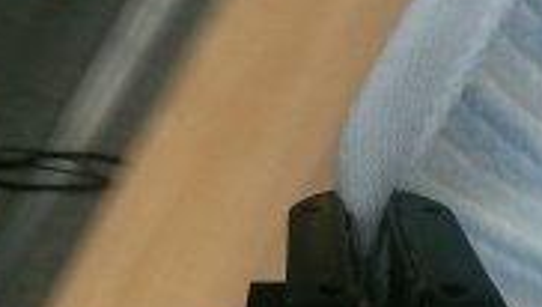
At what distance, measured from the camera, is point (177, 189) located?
36.4cm

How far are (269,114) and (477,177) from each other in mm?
130

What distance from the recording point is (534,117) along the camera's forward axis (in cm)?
24.7

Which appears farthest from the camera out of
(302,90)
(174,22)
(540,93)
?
(174,22)

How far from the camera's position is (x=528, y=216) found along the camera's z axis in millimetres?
250

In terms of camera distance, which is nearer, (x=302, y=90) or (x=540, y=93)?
(x=540, y=93)

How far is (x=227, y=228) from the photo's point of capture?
0.344 metres

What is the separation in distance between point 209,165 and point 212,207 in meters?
0.023

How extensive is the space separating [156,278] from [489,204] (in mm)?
191

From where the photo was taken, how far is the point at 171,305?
350 mm

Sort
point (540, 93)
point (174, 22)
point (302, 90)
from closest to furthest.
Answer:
1. point (540, 93)
2. point (302, 90)
3. point (174, 22)

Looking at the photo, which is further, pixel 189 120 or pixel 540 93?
pixel 189 120

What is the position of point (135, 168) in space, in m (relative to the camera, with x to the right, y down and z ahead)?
(-0.078, 0.009, 0.381)

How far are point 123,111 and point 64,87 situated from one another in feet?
0.495

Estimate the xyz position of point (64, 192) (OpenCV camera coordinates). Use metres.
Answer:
(-0.389, 0.076, 1.242)

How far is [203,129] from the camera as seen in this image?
365mm

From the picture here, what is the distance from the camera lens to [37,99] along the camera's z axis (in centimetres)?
130.7

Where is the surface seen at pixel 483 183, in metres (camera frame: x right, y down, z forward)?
(0.084, 0.012, 0.251)

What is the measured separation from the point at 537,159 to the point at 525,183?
1.0 cm

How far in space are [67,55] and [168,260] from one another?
1.027 m

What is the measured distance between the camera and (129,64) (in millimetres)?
1236

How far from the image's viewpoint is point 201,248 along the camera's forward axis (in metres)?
0.349
